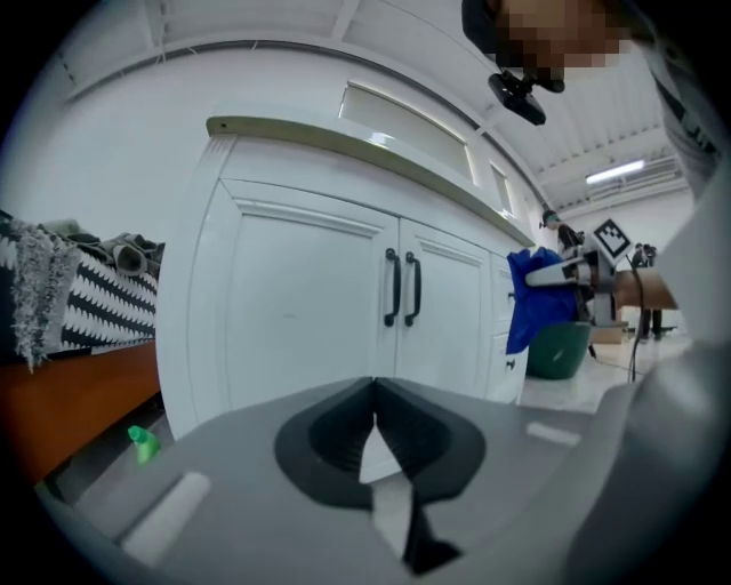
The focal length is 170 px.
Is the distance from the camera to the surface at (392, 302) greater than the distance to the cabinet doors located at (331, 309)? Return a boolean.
true

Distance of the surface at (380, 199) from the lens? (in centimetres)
27.3 centimetres

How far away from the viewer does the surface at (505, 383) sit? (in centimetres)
41.8 centimetres

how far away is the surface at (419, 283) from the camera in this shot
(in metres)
0.270 metres

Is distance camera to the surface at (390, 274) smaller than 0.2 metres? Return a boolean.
false

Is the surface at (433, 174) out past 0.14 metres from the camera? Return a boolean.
true

